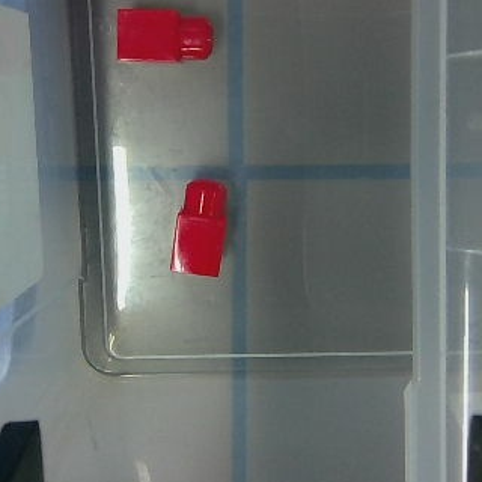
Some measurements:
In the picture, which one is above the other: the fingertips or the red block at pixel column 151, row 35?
the red block at pixel column 151, row 35
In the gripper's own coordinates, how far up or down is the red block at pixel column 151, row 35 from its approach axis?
up: 115 millimeters
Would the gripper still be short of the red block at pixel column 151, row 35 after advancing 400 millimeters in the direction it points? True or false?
false
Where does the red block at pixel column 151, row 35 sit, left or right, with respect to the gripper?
left
